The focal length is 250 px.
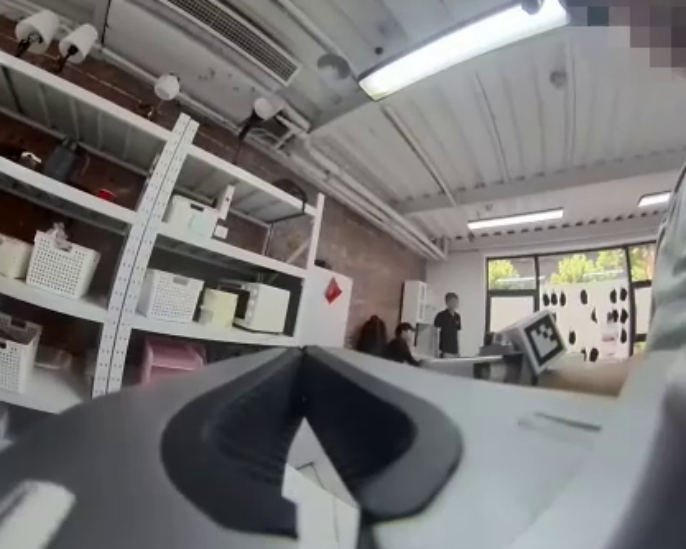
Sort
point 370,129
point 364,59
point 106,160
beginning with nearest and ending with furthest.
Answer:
point 106,160 < point 364,59 < point 370,129

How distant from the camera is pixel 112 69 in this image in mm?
881

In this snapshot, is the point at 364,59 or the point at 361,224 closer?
the point at 364,59

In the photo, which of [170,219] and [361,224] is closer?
[170,219]

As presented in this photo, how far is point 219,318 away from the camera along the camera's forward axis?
1148 millimetres

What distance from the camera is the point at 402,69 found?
107.9 centimetres

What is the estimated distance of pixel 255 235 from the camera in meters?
1.948

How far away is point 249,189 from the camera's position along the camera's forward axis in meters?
1.345

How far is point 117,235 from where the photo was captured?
1119mm

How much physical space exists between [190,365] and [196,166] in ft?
3.342

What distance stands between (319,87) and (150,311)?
1.951 m

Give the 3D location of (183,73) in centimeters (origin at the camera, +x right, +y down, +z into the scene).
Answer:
(-103.3, -134.6, 108.9)

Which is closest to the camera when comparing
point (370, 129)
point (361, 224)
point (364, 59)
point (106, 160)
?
point (106, 160)

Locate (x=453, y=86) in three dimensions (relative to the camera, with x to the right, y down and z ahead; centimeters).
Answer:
(89.6, -135.1, 150.2)

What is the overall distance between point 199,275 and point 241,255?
65.1cm

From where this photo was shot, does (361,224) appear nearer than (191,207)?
No

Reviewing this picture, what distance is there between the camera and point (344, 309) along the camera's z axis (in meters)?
1.966

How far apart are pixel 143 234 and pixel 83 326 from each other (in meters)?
0.857

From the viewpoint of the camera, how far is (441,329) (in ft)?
13.082

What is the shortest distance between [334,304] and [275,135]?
5.154 ft

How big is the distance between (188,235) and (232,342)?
0.790m

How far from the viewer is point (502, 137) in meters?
1.946

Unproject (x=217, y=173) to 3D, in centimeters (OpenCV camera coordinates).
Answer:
(-67.6, -54.7, 115.6)
